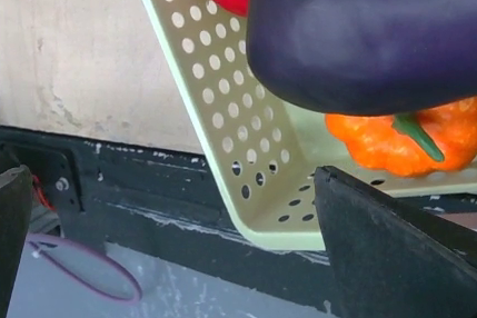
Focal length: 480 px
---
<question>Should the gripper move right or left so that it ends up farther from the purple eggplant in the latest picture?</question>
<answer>Left</answer>
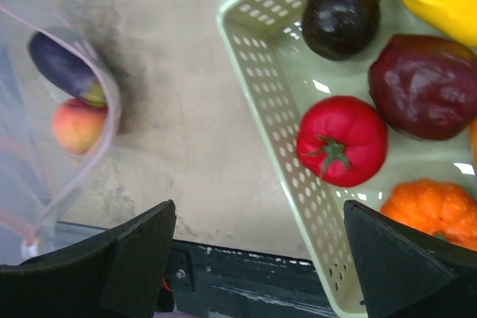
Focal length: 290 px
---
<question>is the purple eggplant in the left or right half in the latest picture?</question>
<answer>Left</answer>
